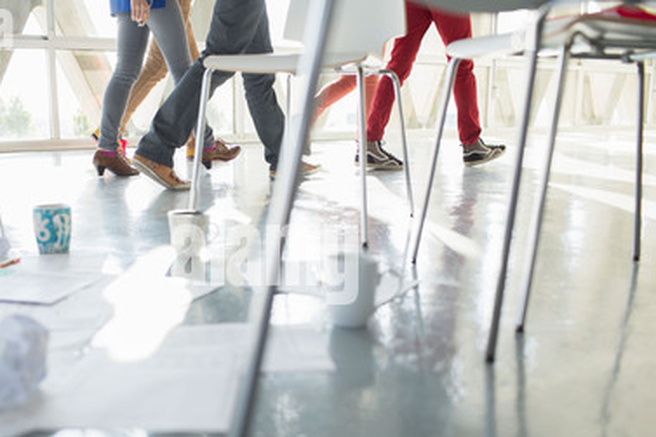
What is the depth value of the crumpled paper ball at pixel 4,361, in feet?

~4.0 feet

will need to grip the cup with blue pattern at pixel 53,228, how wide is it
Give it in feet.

~0.2 feet

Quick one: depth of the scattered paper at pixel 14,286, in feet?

~5.3 feet

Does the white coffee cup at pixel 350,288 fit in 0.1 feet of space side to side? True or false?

false

